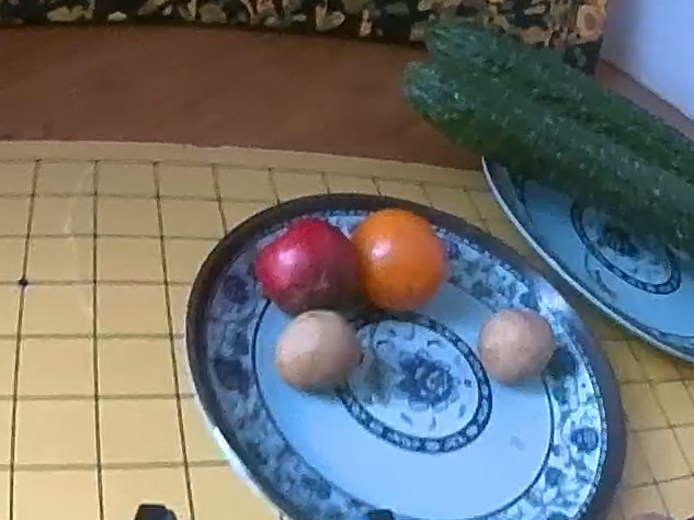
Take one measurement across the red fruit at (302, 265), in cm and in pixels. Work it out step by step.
True size ≈ 3.0 cm
Endpoints: (254, 265), (360, 265)
Size in the image = 360 − 254 = 106 px
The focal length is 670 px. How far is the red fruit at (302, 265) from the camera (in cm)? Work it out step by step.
Distance = focal length × true size ÷ size in the image = 670 × 3.0 ÷ 106 = 19.0 cm
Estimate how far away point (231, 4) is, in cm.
32.7
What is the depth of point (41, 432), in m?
0.16
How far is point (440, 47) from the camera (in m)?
0.28
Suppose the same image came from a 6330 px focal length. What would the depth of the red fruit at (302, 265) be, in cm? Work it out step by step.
Distance = focal length × true size ÷ size in the image = 6330 × 3.0 ÷ 106 = 179.2 cm
